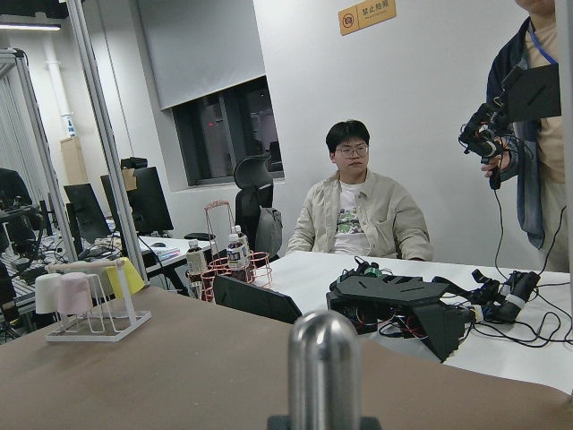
Depth reading at the surface at (303, 13)? I need it in meters. Round it. Format: JSON
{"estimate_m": 2.8}
The surface at (383, 93) vs the surface at (72, 362): is the first one farther from the camera? Format: JSON
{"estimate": true}
Depth to the surface at (171, 356), please. I need it in meters. Round it. Format: JSON
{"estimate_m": 0.8}
Along the viewing direction, how far away is the surface at (310, 136)? I need it in meters. Round it. Format: JSON
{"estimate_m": 3.1}
Is the surface at (308, 207) less than 4.8 m out from the lens? Format: JSON
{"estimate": true}
need distance the surface at (383, 93) to the surface at (72, 362)
I need it in meters. Round it. Format: JSON
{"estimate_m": 2.3}
I'd like to know the distance between the surface at (273, 417) and the surface at (303, 13). I need it in meters. Round it. Format: JSON
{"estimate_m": 3.0}
How far is the surface at (310, 136) to the surface at (308, 207)? I need it in meters. Round it. Format: JSON
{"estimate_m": 1.1}
